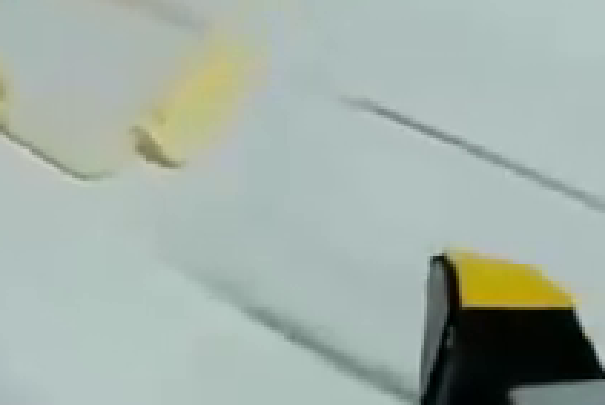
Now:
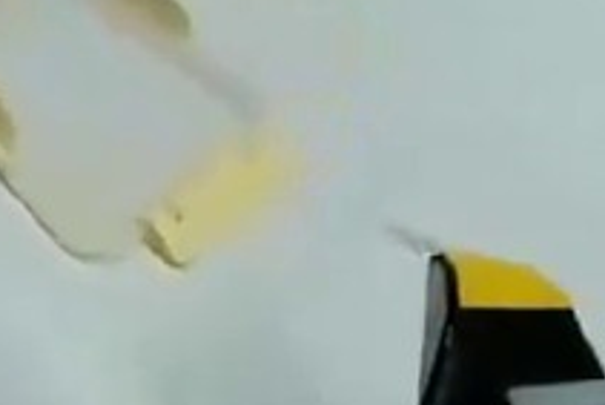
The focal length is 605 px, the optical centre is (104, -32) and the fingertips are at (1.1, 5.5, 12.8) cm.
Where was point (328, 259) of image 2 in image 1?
[302, 134]
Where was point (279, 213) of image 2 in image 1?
[250, 106]
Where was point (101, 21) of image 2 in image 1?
out of view
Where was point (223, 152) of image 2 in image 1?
[190, 68]
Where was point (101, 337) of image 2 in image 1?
[113, 237]
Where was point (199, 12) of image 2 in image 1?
out of view
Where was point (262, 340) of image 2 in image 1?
[261, 209]
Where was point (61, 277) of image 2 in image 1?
[68, 197]
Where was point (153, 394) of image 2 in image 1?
[167, 270]
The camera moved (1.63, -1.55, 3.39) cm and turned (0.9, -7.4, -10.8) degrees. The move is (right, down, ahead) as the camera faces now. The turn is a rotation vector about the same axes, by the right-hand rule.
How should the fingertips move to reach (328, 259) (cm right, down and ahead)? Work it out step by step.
In image 1: (302, 134)
Lens distortion: too large to triangulate
Depth ≈ 19.1 cm
Right of the camera ≈ 8.2 cm
Down from the camera ≈ 10.6 cm
From the fingertips = (right, down, depth) - fingertips = (8.2, 10.6, 19.1) - (1.1, 5.5, 12.8) = (7.1, 5.1, 6.3) cm
Would closing now pinch that exact spot? no
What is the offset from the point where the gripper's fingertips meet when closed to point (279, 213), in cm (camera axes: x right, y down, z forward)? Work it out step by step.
In image 1: (250, 106)
Lens distortion: too large to triangulate
Depth ≈ 21.1 cm
Right of the camera ≈ 6.7 cm
Down from the camera ≈ 9.4 cm
From the fingertips = (right, down, depth) - fingertips = (6.7, 9.4, 21.1) - (1.1, 5.5, 12.8) = (5.6, 3.9, 8.3) cm
Would closing now pinch that exact spot? no
